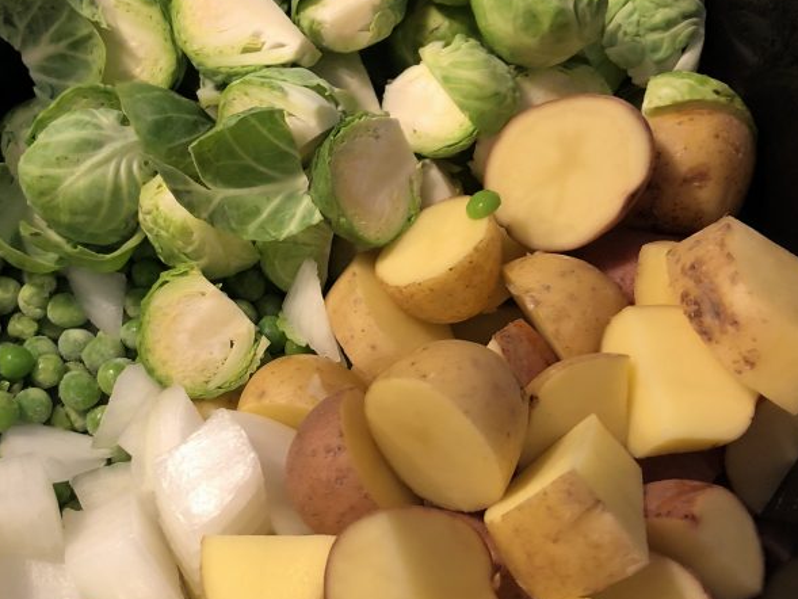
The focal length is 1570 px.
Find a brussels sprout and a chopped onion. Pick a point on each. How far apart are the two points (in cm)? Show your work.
Brussels sprout: at (231, 14), depth ≈ 37.4 cm
Chopped onion: at (309, 313), depth ≈ 37.0 cm
Gap in the image plane ≈ 7.4 cm
Depth gap = 37.4 - 37.0 = 0.4 cm
Total distance = sqrt(gap in the image plane^2 + depth gap^2) = sqrt(7.4^2 + 0.4^2) = 7.4 cm
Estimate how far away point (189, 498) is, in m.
0.337
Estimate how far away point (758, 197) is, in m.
0.368
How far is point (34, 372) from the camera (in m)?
0.389
